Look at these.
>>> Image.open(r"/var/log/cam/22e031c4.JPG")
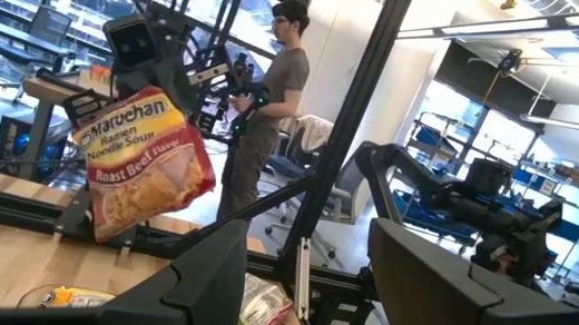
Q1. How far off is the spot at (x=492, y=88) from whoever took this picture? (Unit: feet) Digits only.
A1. 15.9

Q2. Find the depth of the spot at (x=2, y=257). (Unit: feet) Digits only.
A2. 1.6

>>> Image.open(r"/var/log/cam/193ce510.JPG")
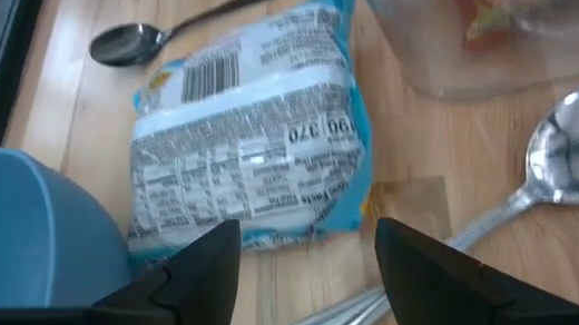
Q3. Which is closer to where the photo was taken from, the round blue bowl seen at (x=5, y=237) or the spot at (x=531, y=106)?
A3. spot at (x=531, y=106)

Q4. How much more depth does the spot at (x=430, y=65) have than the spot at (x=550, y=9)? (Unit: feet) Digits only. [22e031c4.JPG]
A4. 4.6

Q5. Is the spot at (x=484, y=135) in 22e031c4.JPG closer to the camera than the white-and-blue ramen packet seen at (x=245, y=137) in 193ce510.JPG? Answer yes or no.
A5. no

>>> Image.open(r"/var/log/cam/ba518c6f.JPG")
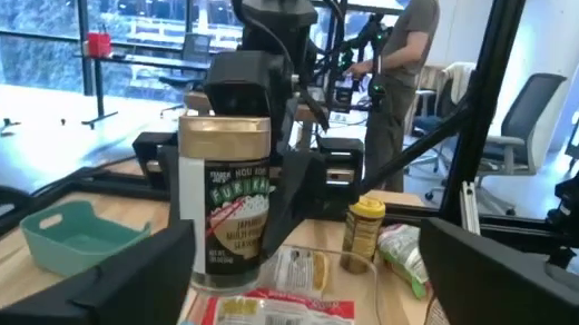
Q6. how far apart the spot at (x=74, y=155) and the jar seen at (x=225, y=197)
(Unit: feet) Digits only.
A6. 11.6

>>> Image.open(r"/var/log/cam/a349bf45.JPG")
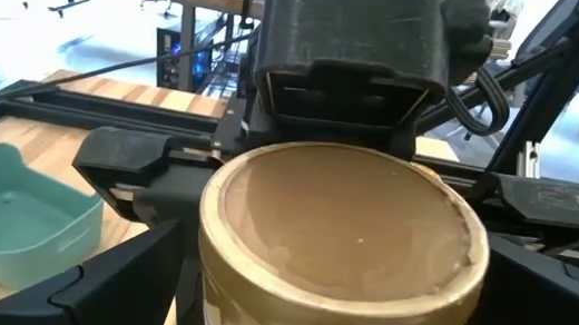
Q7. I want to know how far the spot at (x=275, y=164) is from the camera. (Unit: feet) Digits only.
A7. 0.3

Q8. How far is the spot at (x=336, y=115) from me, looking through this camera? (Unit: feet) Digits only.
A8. 0.4

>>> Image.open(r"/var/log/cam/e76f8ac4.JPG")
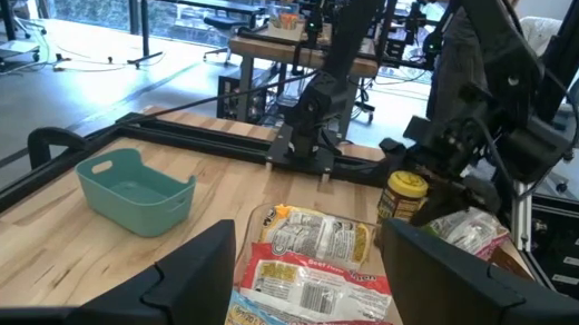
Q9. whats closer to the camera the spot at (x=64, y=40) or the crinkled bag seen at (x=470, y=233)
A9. crinkled bag seen at (x=470, y=233)

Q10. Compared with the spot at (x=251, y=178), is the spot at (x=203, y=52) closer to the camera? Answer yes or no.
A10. no

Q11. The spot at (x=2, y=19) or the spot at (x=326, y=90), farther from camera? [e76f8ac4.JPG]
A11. spot at (x=2, y=19)

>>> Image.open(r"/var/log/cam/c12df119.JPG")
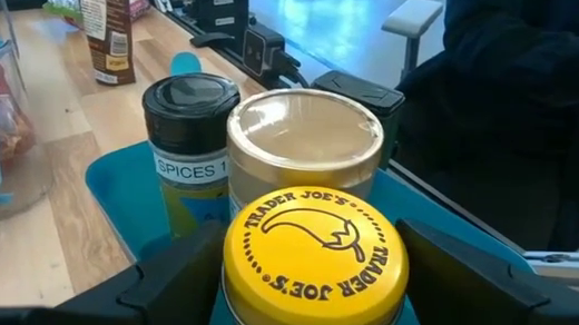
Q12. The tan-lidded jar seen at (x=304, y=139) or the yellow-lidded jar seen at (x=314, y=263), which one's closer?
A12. yellow-lidded jar

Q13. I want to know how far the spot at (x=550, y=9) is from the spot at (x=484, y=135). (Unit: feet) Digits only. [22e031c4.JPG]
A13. 7.1

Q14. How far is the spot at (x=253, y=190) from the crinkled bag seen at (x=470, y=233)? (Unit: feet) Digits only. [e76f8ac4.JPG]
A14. 1.1

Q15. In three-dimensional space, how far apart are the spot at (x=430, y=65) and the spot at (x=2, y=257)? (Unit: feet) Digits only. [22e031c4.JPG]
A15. 15.1

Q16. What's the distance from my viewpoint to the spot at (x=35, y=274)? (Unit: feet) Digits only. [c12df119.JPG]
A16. 0.7

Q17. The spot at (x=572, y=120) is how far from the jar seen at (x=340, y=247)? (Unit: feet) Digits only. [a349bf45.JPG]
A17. 15.2

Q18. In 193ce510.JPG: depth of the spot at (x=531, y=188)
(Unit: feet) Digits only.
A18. 0.4

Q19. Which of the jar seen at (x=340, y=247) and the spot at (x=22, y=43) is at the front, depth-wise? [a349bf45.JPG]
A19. jar seen at (x=340, y=247)

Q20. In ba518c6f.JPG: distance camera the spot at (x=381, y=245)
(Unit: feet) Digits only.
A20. 1.8

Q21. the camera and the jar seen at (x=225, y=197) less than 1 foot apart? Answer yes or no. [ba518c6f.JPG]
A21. yes

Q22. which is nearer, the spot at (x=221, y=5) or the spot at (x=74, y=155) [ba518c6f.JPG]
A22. spot at (x=74, y=155)

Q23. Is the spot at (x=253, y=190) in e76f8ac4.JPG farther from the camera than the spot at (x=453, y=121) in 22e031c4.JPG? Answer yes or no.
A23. no

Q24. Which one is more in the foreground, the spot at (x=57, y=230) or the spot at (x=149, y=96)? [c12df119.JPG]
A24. spot at (x=149, y=96)

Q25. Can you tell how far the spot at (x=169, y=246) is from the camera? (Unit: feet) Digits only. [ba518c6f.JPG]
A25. 0.3

